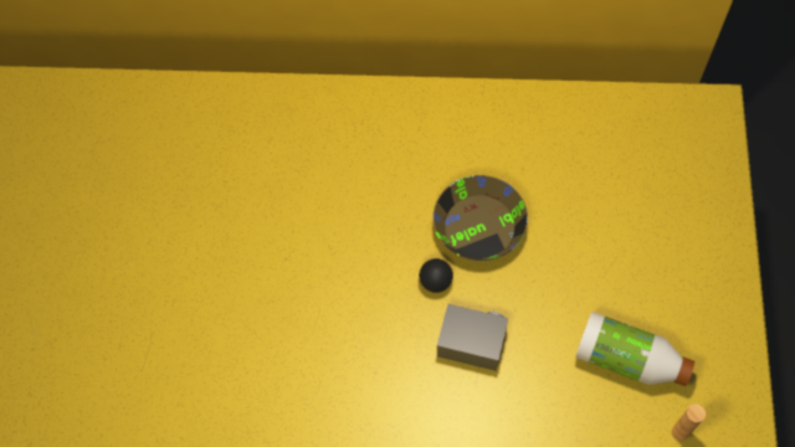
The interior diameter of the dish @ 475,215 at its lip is 108 millimeters.
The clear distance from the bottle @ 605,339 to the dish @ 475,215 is 113 millimeters.
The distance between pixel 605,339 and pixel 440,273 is 196 millimeters.
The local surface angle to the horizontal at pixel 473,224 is 0 deg.
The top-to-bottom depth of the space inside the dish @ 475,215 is 26 millimeters.
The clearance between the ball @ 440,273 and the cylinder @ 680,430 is 287 millimeters.
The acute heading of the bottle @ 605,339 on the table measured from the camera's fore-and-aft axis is 63 deg.
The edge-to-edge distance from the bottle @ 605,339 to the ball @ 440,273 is 158 millimeters.
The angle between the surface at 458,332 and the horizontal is 0 deg.
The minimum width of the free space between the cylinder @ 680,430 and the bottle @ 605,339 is 35 millimeters.
